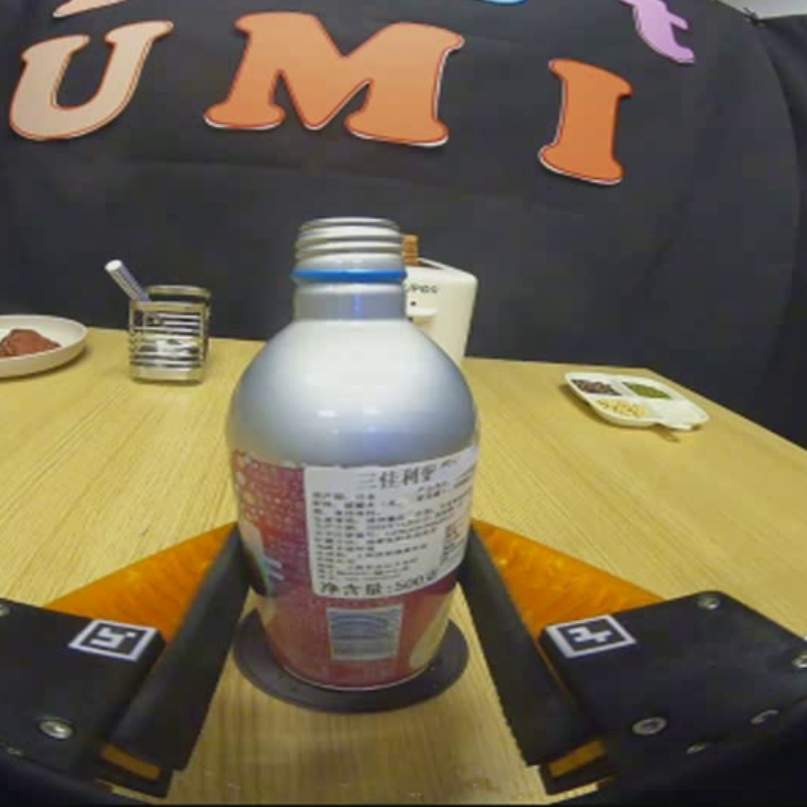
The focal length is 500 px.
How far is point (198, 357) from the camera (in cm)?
45.5
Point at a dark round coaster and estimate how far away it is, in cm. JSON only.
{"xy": [261, 668], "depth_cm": 13.7}
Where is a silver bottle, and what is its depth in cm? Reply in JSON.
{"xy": [349, 403], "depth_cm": 10.1}
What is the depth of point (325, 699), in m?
0.126
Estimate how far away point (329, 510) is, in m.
0.102
